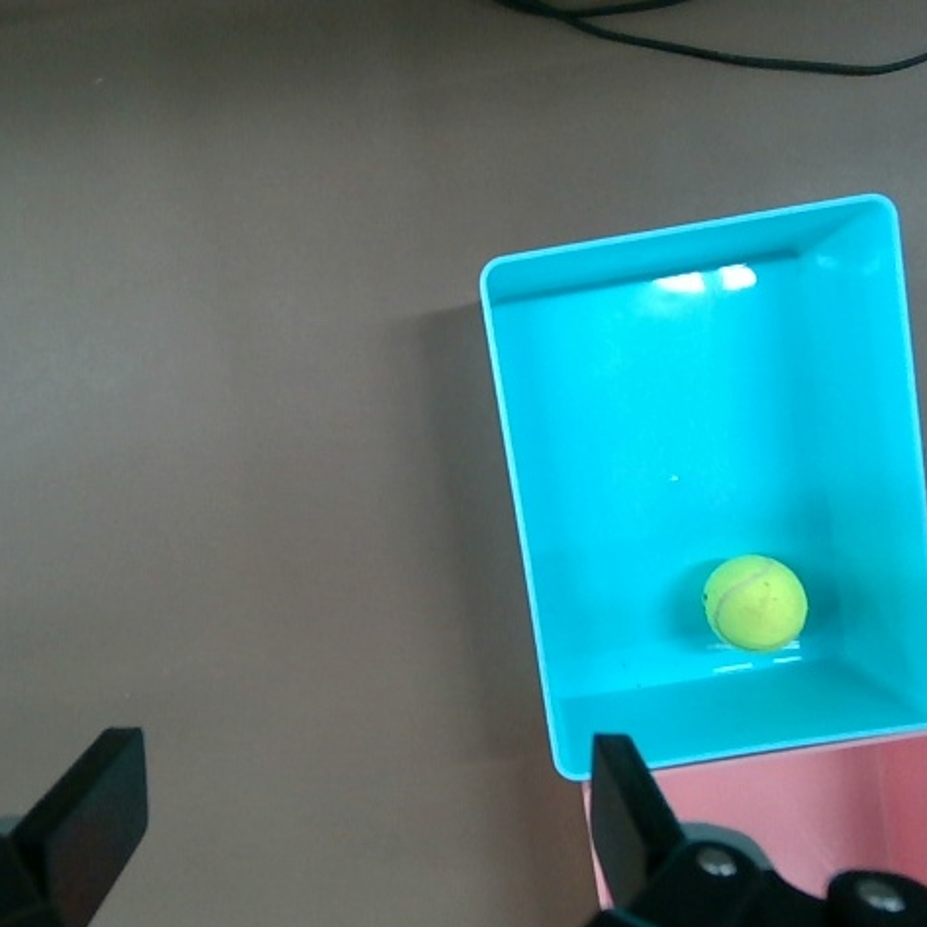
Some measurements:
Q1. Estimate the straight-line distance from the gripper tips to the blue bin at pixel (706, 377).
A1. 44.8cm

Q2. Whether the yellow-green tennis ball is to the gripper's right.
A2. yes

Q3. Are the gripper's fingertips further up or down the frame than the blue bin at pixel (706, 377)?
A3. down

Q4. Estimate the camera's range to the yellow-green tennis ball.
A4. 49.5cm

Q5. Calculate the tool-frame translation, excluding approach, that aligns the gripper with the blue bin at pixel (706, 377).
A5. right by 21.4cm and up by 8.4cm

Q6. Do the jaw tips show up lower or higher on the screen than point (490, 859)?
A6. higher

